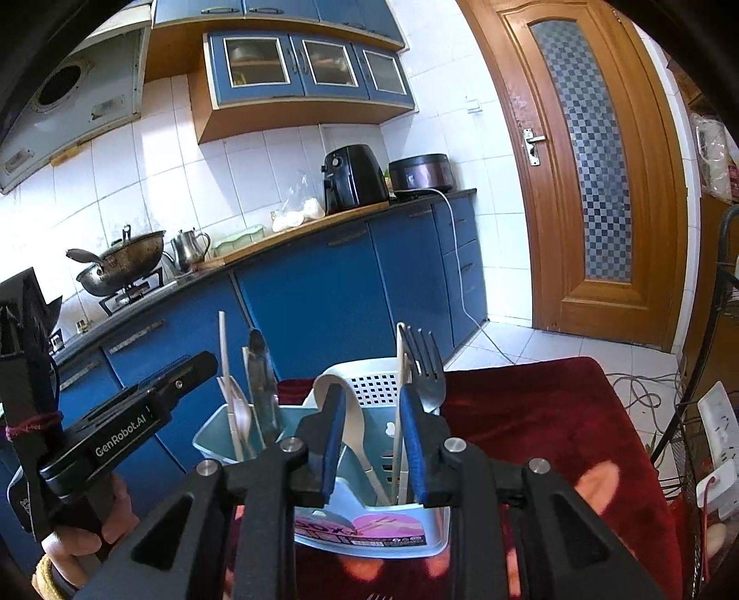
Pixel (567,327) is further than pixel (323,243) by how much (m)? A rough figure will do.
0.43
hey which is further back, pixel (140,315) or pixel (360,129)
pixel (360,129)
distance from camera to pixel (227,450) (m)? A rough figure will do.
0.21
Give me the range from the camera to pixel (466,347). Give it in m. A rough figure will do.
1.46
